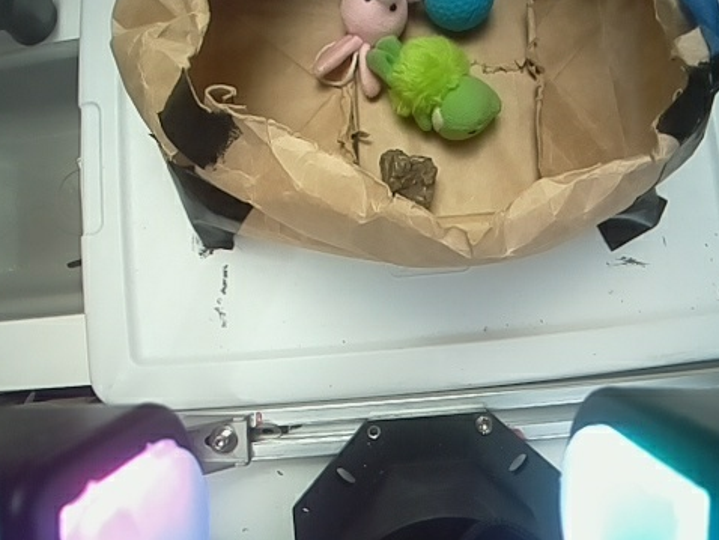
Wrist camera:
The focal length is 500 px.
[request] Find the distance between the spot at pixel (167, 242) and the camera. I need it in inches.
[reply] 11.4 inches
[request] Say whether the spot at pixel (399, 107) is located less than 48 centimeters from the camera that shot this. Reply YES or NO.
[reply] YES
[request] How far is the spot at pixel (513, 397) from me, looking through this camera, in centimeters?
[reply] 27.4 centimeters
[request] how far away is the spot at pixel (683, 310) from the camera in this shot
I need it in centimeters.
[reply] 27.3 centimeters
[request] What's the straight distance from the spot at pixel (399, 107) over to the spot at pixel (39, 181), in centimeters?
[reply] 23.9 centimeters
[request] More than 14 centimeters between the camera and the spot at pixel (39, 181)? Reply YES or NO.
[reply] YES
